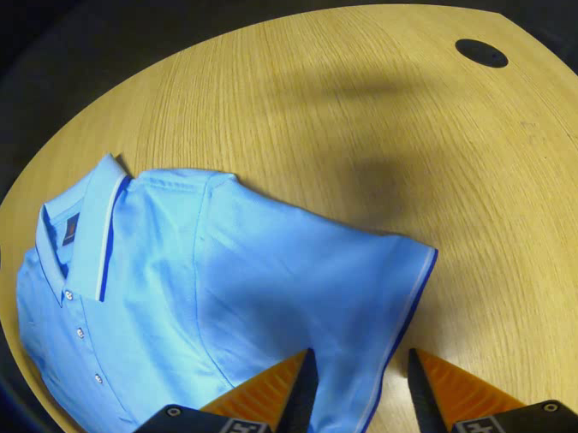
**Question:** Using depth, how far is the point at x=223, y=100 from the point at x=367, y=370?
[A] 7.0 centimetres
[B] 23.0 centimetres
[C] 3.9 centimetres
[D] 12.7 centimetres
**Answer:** B

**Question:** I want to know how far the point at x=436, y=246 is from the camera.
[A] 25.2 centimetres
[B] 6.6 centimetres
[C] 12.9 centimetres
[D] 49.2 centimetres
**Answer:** C

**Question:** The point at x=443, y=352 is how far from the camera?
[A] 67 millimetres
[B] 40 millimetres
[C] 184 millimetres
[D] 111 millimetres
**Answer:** D

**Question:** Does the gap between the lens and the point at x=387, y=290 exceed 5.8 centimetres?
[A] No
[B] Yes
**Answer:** B

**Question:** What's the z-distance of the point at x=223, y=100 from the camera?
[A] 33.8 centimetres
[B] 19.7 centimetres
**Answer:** B

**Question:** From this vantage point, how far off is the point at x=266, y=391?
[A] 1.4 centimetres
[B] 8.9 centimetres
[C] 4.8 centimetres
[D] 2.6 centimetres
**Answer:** B

